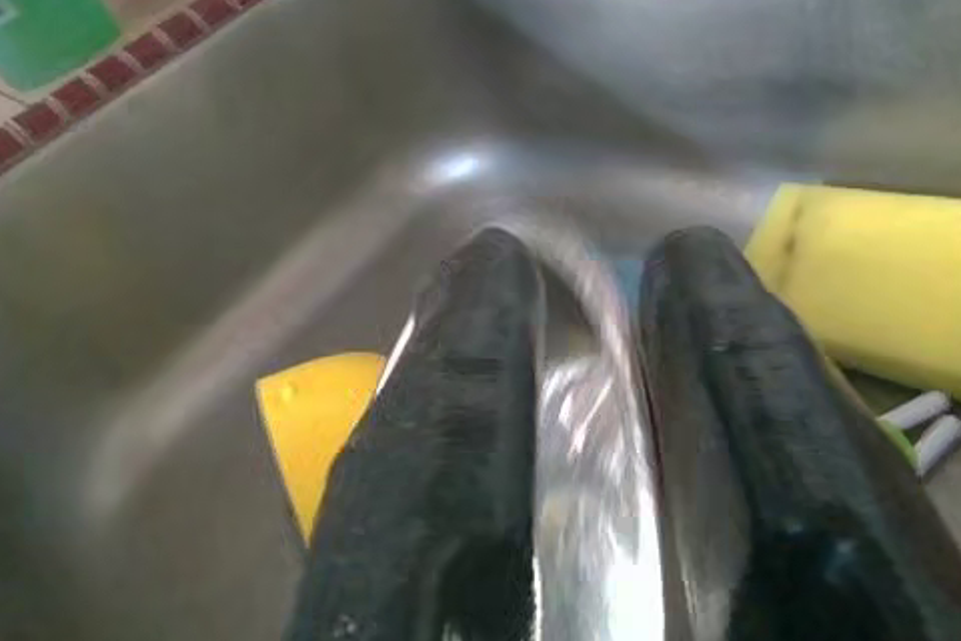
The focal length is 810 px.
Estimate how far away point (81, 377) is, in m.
0.367
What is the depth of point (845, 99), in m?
0.280
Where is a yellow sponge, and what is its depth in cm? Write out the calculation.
Pixel: (907, 283)
Opposite edges: (857, 367), (908, 195)
Size in pixels = sqrt((908 - 857)^2 + (367 - 195)^2) = 179 px
True size: about 6.3 cm
Depth = focal length * true size / size in pixels = 810 * 6.3 / 179 = 28.5 cm
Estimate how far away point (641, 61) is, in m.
0.338
